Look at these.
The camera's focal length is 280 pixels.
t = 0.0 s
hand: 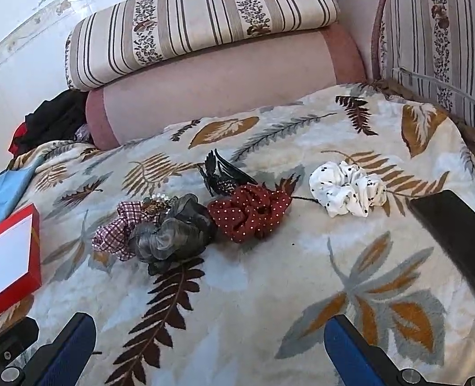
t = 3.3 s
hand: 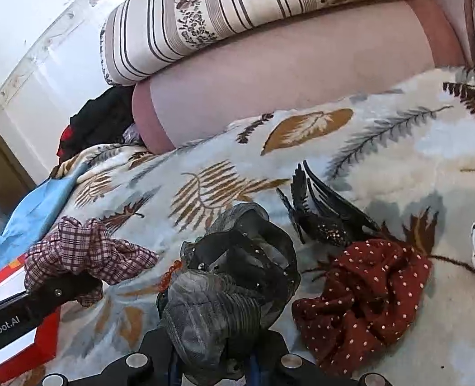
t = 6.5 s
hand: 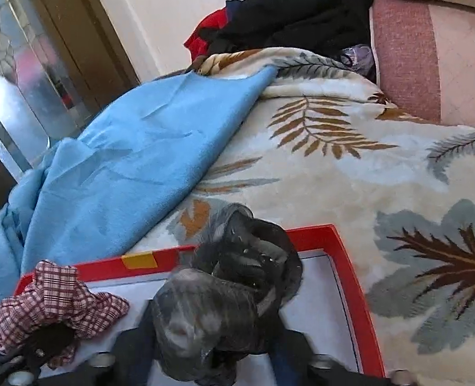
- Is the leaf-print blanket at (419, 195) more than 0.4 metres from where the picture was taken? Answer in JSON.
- {"estimate": false}
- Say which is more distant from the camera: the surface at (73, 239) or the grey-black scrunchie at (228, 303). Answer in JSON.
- {"estimate": "surface at (73, 239)"}
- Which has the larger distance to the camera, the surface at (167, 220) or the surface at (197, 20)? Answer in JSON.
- {"estimate": "surface at (197, 20)"}
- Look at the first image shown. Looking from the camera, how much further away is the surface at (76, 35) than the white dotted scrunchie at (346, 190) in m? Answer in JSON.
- {"estimate_m": 0.388}
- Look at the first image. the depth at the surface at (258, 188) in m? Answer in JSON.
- {"estimate_m": 0.312}
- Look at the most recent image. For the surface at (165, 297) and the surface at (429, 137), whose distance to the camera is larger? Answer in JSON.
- {"estimate": "surface at (429, 137)"}
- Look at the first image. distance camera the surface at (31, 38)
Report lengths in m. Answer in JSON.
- {"estimate_m": 0.766}
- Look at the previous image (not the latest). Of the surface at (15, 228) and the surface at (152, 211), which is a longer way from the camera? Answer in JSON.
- {"estimate": "surface at (15, 228)"}
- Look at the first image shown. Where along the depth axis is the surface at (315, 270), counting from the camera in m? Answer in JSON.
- {"estimate_m": 0.242}
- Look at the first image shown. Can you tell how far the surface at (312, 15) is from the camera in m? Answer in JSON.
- {"estimate_m": 0.565}
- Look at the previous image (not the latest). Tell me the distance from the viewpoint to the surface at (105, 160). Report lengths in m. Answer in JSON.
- {"estimate_m": 0.678}
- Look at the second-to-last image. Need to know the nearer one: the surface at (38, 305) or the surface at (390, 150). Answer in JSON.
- {"estimate": "surface at (38, 305)"}
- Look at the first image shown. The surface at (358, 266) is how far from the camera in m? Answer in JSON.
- {"estimate_m": 0.232}
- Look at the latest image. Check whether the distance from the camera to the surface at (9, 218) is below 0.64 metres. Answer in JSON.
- {"estimate": true}
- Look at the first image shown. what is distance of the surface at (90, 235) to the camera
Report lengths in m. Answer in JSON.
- {"estimate_m": 0.376}
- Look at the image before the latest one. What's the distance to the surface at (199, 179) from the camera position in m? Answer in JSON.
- {"estimate_m": 0.404}
